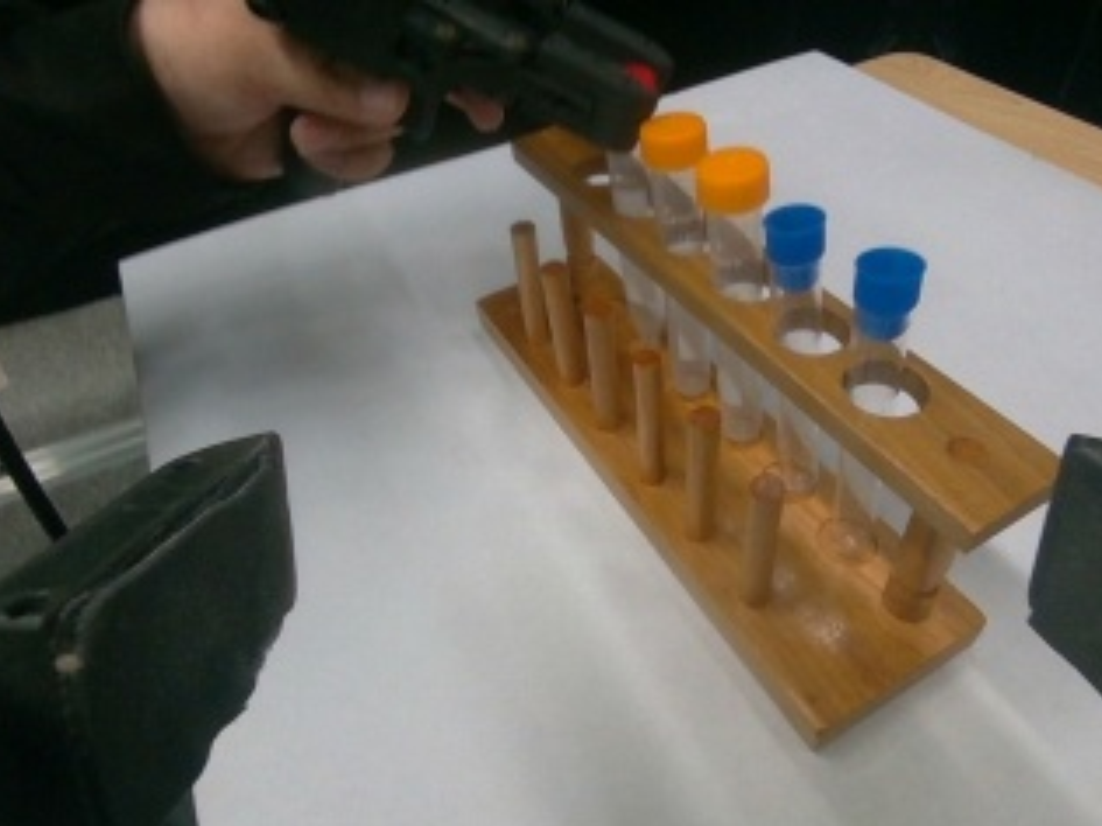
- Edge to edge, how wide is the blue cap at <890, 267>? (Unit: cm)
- 1.4 cm
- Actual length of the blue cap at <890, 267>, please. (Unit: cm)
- 2.2 cm
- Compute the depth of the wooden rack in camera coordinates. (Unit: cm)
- 23.4 cm
